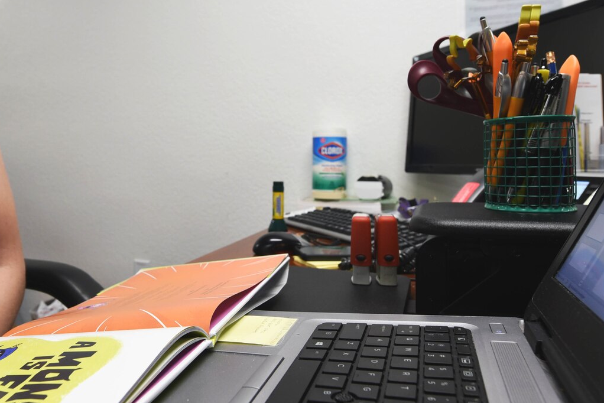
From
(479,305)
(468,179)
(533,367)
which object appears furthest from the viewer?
(468,179)

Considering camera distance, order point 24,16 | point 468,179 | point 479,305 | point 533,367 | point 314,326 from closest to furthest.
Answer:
point 533,367
point 314,326
point 479,305
point 468,179
point 24,16

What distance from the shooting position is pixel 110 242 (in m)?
1.96

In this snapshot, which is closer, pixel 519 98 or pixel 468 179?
pixel 519 98

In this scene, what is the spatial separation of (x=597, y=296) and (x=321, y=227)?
2.33 ft

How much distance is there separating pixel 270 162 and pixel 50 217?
1021 mm

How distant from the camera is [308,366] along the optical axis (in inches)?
15.1

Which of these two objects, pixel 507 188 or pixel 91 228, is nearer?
pixel 507 188

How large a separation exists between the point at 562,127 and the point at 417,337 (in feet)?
1.01

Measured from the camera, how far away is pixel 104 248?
1970mm

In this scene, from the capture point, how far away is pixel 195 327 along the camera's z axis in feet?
1.32

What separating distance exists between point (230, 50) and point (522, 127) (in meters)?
1.26

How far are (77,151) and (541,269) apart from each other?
182cm

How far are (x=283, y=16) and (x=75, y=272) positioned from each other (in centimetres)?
108

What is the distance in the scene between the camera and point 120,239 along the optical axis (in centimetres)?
194

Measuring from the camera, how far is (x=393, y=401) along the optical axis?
33cm

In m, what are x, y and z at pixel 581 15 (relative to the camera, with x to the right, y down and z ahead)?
(0.54, -0.37, 1.10)

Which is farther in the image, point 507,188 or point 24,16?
point 24,16

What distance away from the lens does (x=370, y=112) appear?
1.58 metres

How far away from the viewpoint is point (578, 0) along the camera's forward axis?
140 cm

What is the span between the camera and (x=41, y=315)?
165cm

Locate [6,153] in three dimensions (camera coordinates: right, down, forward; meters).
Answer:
(-1.28, -0.21, 2.04)

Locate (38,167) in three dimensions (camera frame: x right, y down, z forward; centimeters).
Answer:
(-111, -14, 201)
